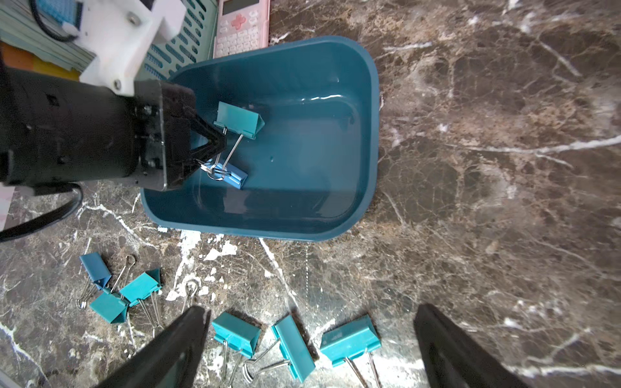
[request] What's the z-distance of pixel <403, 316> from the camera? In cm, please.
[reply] The z-distance from the camera to pixel <403, 316> is 20.0 cm.
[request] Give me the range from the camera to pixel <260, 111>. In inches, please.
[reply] In this image, the depth of pixel <260, 111> is roughly 11.0 in.
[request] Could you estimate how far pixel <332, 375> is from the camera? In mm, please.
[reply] The range from the camera to pixel <332, 375> is 212 mm.
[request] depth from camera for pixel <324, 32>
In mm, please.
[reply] Pixel <324, 32> has a depth from the camera of 267 mm.
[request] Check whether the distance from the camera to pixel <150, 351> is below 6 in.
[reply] yes
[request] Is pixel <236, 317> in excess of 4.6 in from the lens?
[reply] yes
